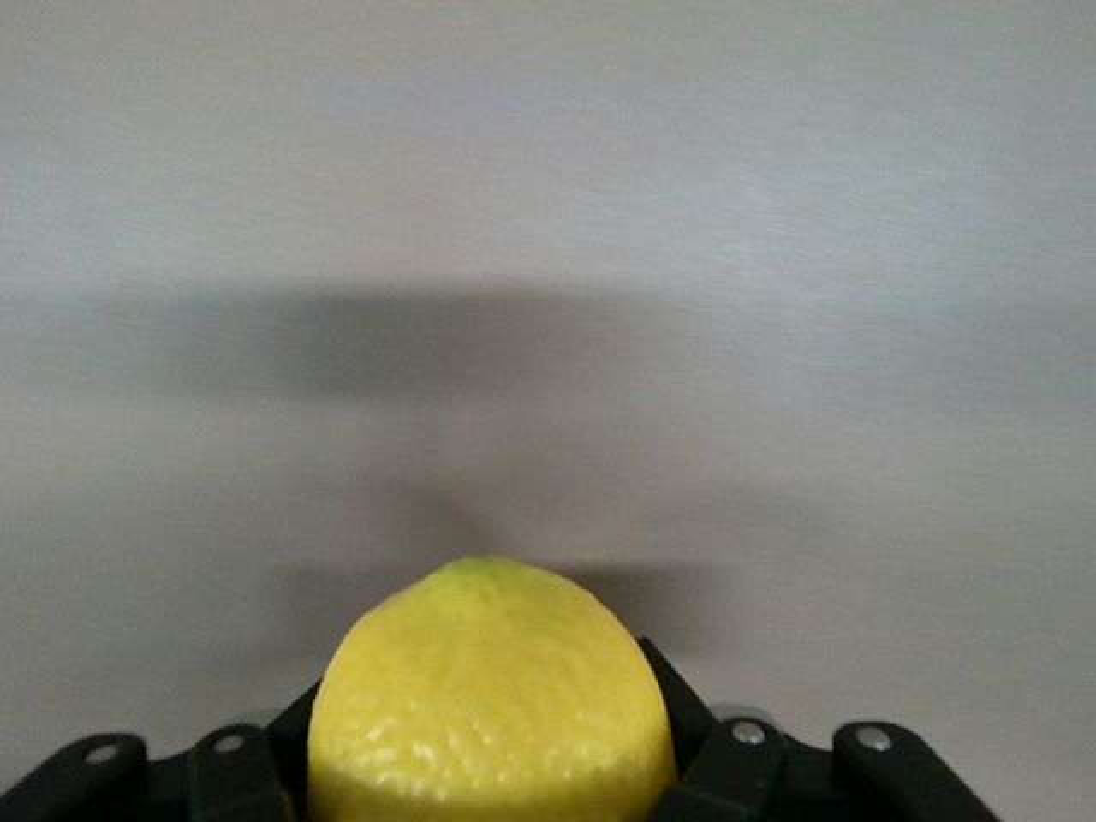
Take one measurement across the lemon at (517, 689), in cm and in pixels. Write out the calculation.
Physical span ≈ 5.9 cm
Edges: (319, 689), (658, 689)
Span in pixels = 658 - 319 = 339 px
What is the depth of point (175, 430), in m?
0.187
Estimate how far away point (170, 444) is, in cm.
18.7
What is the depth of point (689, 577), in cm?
18.9
